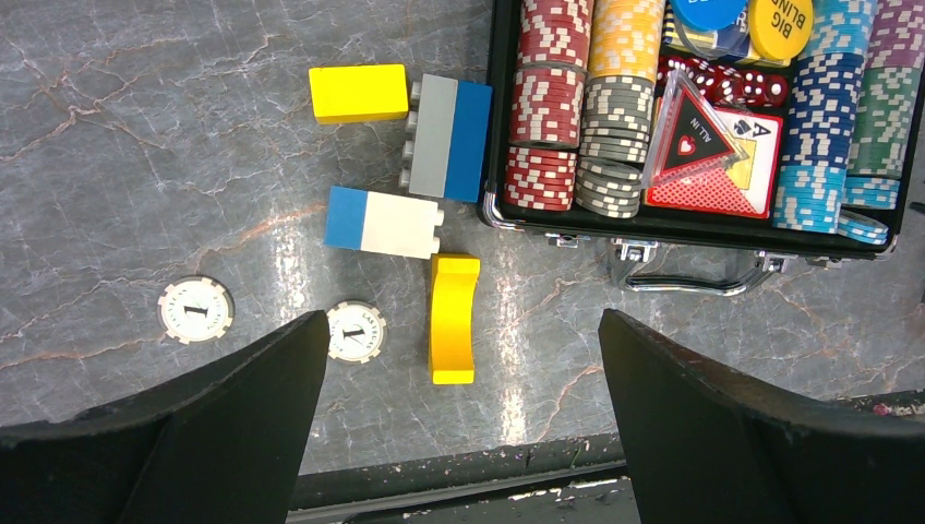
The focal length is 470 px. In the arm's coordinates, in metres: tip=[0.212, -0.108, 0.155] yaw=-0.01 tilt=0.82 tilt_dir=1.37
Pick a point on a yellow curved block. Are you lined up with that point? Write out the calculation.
Yellow curved block: pixel (454, 277)
Going straight down, the gripper lands at: (418, 275)
Offset right in the image ~ 0.019 m
Offset up in the image ~ 0.000 m
Image right, in the arm's axes = (cos(yaw), sin(yaw)) = (cos(-0.01), sin(-0.01)) = (1.000, -0.010)
Image up, in the arm's axes = (-sin(yaw), cos(yaw)) = (0.010, 1.000)
Move = offset right * image right + offset up * image up = 0.019 * (1.000, -0.010) + 0.000 * (0.010, 1.000) = (0.019, 0.000) m
Target = tip + move = (0.212, -0.108) + (0.019, 0.000) = (0.231, -0.108) m
Distance to move = sqrt(0.019**2 + 0.000**2) = 0.019 m
Lined up (within 0.02 m)? 0.019 < 0.02, so yes
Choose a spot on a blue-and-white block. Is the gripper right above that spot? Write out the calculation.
Blue-and-white block: pixel (380, 223)
Going straight down, the gripper lands at: (418, 275)
Offset right in the image ~ -0.023 m
Offset up in the image ~ 0.032 m
Image right, in the arm's axes = (cos(yaw), sin(yaw)) = (cos(-0.01), sin(-0.01)) = (1.000, -0.010)
Image up, in the arm's axes = (-sin(yaw), cos(yaw)) = (0.010, 1.000)
Move = offset right * image right + offset up * image up = -0.023 * (1.000, -0.010) + 0.032 * (0.010, 1.000) = (-0.023, 0.032) m
Target = tip + move = (0.212, -0.108) + (-0.023, 0.032) = (0.189, -0.076) m
Distance to move = sqrt((-0.023)**2 + 0.032**2) = 0.039 m
Lined up (within 0.02 m)? 0.039 >= 0.02, so no
